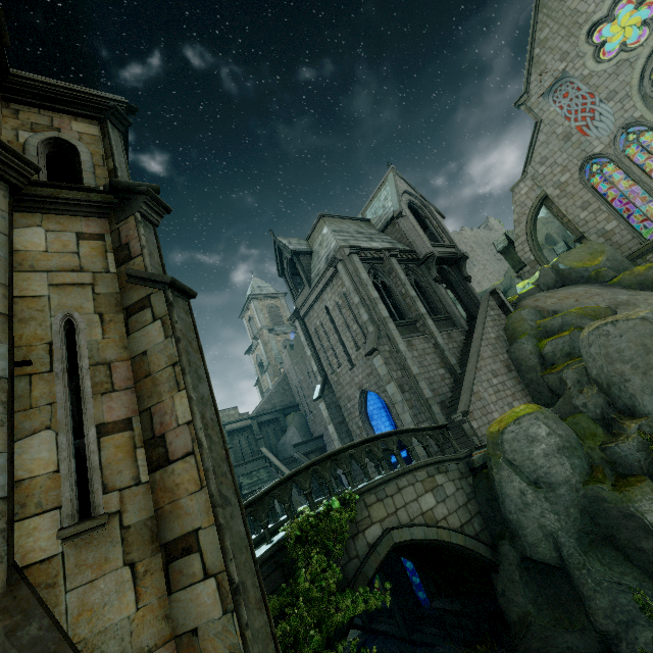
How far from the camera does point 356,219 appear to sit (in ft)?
90.2

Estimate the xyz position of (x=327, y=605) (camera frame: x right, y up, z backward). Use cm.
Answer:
(1, -593, -694)

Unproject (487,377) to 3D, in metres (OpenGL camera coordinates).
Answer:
(7.71, -2.42, -15.66)

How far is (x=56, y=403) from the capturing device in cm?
446

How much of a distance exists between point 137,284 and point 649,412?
43.8 feet

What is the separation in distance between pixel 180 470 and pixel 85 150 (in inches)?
363

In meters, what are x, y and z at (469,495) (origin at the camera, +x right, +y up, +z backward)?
(4.77, -5.62, -10.86)

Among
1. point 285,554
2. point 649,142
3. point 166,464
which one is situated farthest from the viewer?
point 649,142

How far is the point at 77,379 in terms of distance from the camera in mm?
10617

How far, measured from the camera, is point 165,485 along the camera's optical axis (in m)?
4.39

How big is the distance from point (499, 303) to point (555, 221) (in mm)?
30621

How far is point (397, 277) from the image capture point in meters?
20.7

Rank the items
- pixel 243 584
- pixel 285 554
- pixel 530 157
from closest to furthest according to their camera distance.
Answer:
pixel 243 584 → pixel 285 554 → pixel 530 157

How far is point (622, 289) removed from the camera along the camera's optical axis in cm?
1744

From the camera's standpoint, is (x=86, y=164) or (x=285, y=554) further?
(x=86, y=164)

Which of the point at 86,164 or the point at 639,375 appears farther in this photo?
the point at 639,375

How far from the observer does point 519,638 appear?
9.06 metres

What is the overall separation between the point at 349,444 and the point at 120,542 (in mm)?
6808

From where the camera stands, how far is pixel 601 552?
28.2ft

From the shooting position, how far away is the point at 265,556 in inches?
287

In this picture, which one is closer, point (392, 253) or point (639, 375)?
point (639, 375)

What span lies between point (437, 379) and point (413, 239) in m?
10.8

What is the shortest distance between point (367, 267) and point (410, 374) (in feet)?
25.0
